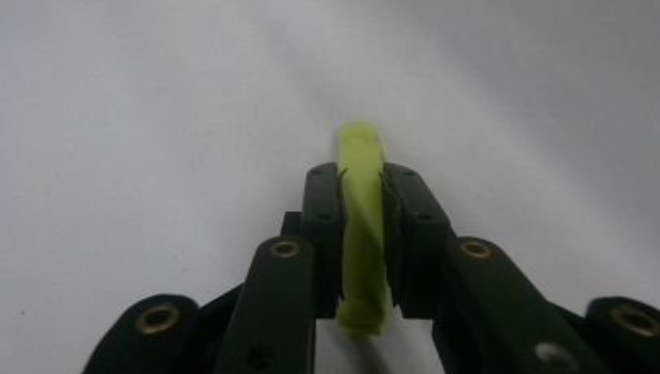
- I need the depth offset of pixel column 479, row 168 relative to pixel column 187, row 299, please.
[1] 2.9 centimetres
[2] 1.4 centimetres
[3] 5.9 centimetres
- [3] 5.9 centimetres
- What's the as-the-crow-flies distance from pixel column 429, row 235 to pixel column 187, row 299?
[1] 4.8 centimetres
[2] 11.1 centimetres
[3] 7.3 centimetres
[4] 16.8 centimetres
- [1] 4.8 centimetres
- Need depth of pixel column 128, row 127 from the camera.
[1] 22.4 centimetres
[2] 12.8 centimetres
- [2] 12.8 centimetres
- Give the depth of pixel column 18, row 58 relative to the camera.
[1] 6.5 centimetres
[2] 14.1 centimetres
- [2] 14.1 centimetres
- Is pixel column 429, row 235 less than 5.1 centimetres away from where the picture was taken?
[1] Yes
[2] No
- [2] No
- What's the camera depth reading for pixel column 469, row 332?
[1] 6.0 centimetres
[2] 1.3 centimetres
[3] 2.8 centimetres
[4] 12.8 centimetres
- [1] 6.0 centimetres
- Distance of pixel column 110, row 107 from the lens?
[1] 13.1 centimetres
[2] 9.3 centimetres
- [1] 13.1 centimetres
